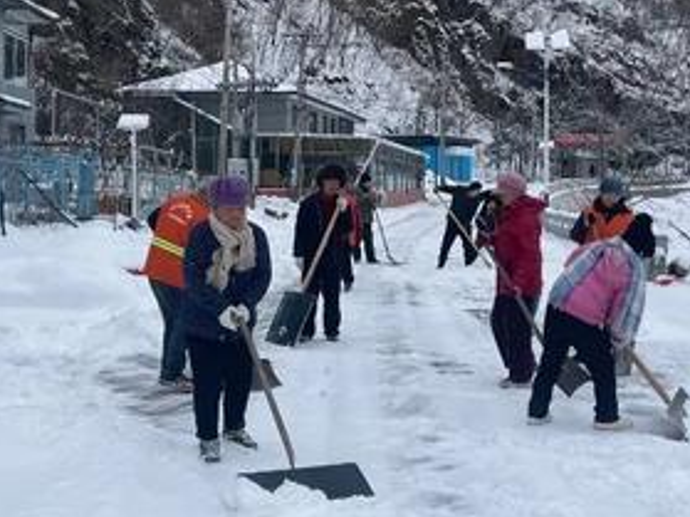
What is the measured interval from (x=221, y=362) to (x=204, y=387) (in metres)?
0.17

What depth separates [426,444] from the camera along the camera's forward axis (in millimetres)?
7693

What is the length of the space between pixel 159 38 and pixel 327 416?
56365 millimetres

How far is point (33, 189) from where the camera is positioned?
2086 cm

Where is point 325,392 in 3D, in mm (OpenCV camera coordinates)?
(-145, 973, 9453)

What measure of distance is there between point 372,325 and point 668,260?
37.9 ft

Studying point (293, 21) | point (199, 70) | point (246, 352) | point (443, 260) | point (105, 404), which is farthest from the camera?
point (293, 21)

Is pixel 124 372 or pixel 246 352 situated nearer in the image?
pixel 246 352

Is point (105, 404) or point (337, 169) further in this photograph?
point (337, 169)

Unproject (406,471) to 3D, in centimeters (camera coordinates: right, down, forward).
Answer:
(33, 114, 699)

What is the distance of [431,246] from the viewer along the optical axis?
28684 mm

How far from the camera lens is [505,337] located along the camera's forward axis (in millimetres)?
9959

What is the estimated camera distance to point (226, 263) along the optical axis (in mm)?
7199

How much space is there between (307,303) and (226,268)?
4.67 metres

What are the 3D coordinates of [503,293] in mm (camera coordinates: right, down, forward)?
(1211, 265, 9941)

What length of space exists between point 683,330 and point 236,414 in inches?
283

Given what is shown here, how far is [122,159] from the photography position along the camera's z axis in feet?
94.1

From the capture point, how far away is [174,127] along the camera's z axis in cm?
5637

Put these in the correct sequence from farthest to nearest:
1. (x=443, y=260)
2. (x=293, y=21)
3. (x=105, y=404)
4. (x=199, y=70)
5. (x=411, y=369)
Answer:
(x=293, y=21), (x=199, y=70), (x=443, y=260), (x=411, y=369), (x=105, y=404)

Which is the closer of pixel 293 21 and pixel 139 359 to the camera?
pixel 139 359

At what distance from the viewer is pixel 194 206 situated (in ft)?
29.8

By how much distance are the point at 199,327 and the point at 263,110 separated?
5339 cm

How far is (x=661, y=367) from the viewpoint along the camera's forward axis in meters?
10.8
